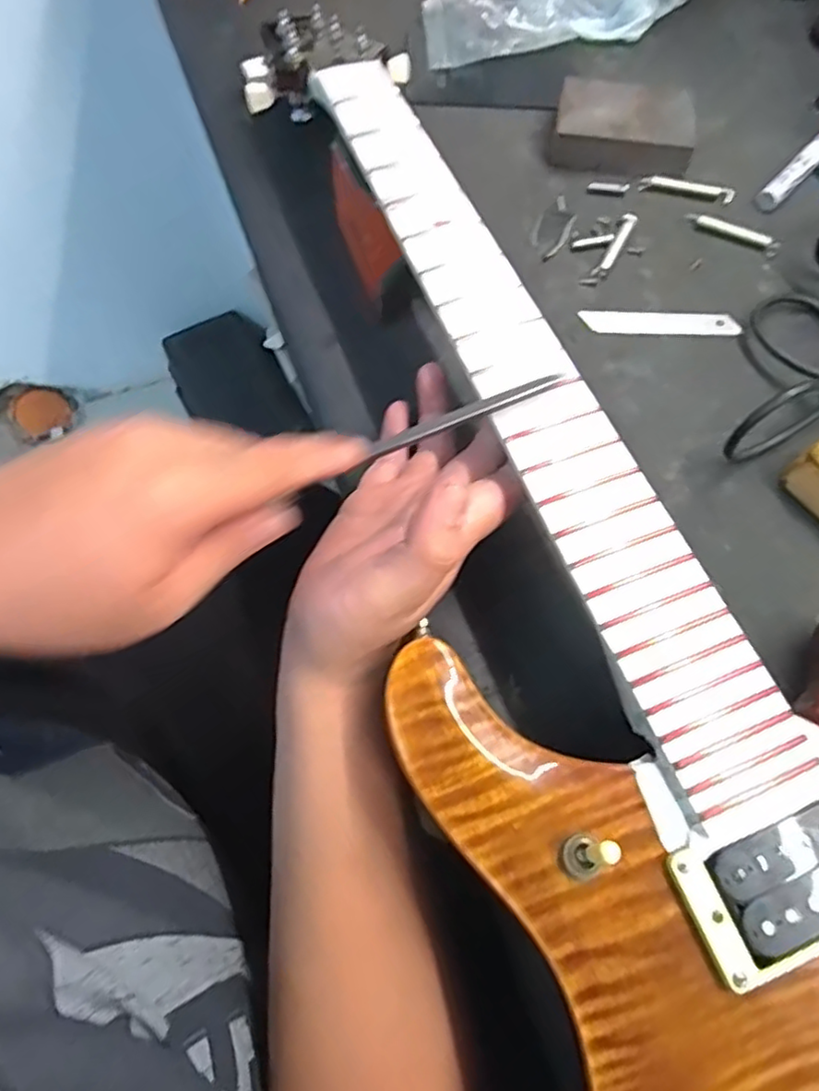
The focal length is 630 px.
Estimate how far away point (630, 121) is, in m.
0.46
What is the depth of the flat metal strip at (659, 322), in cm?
41.9
